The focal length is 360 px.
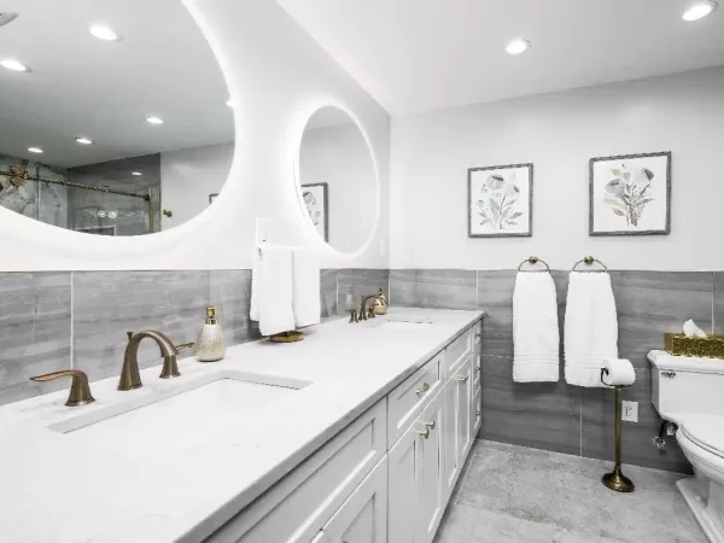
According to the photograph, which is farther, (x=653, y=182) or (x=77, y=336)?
(x=653, y=182)

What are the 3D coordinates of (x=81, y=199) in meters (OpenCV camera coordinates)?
(-0.68, -0.18, 0.95)

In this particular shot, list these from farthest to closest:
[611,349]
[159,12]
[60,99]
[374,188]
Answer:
[374,188]
[611,349]
[159,12]
[60,99]

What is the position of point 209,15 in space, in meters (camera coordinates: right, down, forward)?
(-0.50, -0.85, 1.25)

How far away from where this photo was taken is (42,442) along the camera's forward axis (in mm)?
659

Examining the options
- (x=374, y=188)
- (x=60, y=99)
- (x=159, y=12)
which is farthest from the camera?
(x=374, y=188)

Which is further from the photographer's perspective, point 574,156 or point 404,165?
point 404,165

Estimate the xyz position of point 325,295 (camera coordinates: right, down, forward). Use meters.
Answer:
(-0.18, 0.12, 1.92)

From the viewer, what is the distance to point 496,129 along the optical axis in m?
2.44

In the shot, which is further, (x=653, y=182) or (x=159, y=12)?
(x=653, y=182)

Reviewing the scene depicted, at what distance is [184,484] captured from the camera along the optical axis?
50cm

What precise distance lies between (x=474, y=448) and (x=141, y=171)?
2.36 m

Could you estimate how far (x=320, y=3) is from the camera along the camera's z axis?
159cm

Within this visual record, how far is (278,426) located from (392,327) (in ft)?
3.95

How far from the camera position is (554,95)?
228 cm

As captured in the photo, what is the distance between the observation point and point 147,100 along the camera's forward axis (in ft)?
3.61

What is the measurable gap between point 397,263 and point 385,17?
1.56 meters

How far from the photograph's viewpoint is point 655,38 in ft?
5.61

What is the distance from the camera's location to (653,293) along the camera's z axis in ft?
6.60

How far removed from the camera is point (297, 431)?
65 centimetres

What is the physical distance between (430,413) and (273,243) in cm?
92

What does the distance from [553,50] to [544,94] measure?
49cm

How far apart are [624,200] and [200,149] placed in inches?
89.3
